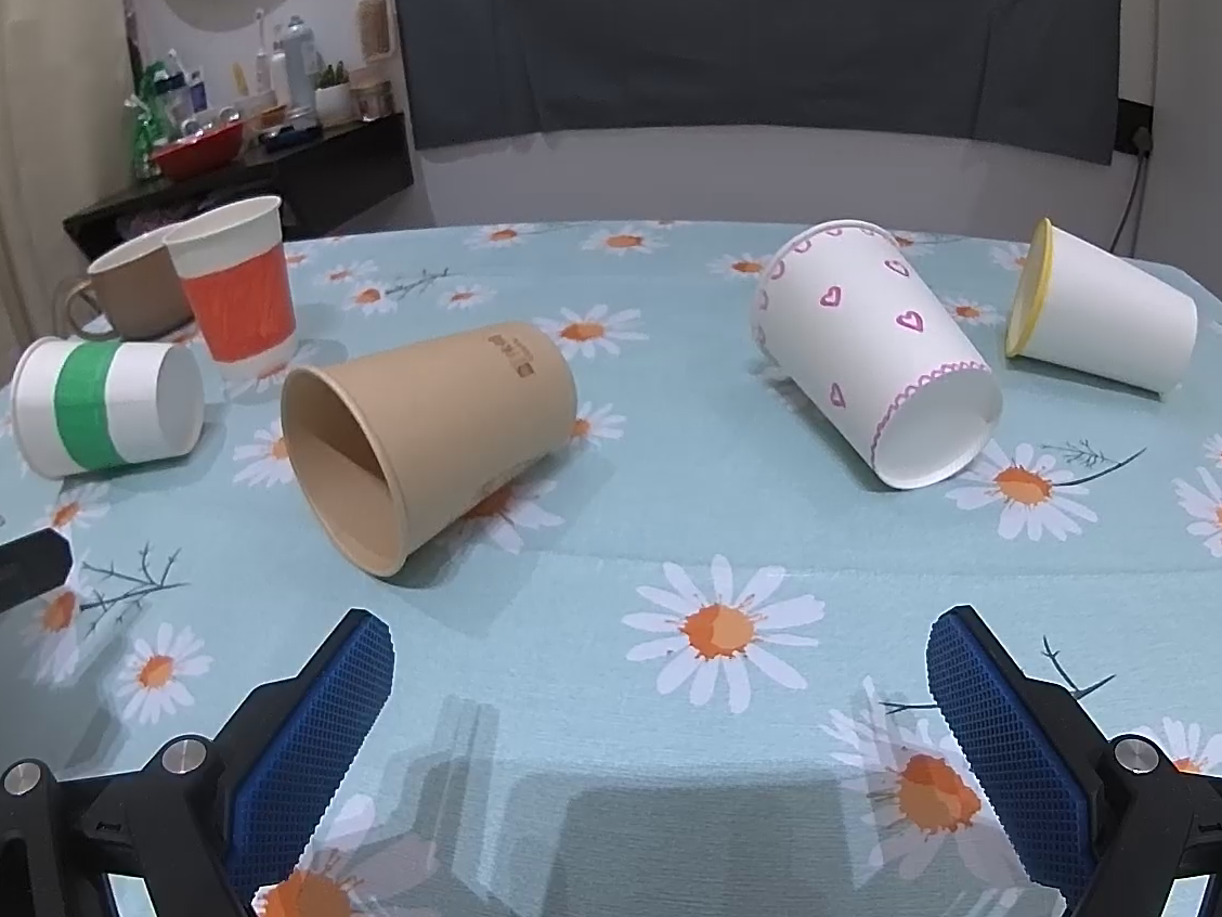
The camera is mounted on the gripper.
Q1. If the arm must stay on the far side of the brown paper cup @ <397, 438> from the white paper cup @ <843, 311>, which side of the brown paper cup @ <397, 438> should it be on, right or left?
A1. left

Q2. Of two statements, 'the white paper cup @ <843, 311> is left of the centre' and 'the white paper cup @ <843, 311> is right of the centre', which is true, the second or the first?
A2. the second

